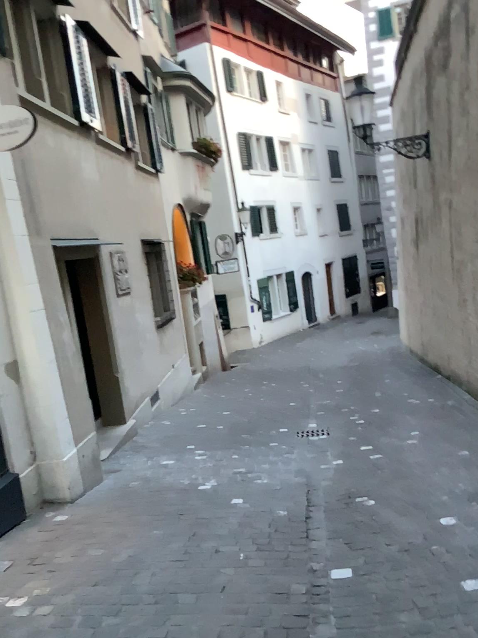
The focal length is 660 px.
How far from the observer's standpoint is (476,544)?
3.28m

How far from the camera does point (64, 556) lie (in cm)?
371

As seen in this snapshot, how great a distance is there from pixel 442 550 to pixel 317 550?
643 millimetres

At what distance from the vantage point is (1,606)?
311 cm

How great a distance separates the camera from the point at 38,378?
4936 mm

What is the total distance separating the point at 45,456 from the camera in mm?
4930

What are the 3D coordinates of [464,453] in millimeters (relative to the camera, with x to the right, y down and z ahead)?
(1678, 1003, 4946)

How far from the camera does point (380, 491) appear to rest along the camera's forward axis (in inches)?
173

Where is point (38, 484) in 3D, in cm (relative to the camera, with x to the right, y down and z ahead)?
(-150, 125, 492)

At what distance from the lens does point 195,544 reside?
12.4ft

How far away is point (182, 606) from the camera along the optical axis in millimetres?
2985

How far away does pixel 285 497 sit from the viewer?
4.53 meters

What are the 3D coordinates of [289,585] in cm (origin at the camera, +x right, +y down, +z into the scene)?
(24, 127, 313)
